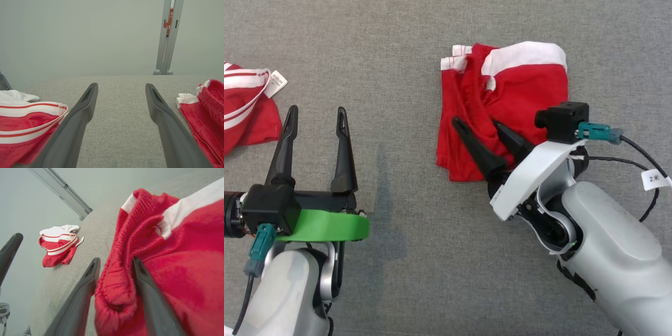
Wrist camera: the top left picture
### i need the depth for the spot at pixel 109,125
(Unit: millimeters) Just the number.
214

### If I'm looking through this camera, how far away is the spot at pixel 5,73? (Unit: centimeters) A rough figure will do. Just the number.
76

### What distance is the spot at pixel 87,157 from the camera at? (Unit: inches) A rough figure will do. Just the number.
7

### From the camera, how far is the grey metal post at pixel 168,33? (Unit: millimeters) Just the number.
546

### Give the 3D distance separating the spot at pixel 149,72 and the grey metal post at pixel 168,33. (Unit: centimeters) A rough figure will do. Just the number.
23

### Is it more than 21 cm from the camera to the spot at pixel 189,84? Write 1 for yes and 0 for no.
1

